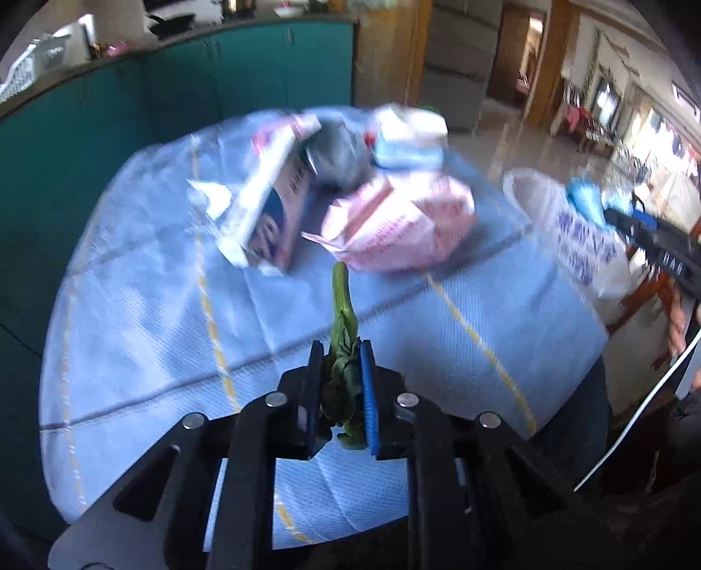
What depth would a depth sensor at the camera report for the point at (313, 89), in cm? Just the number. 134.2
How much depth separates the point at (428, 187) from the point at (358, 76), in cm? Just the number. 113.2
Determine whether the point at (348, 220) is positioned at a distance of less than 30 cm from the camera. Yes.
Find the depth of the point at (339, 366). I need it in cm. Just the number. 10.7
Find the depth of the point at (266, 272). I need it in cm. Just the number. 18.9
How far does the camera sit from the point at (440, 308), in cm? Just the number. 17.7
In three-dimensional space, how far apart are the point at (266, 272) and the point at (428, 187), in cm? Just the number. 12.7
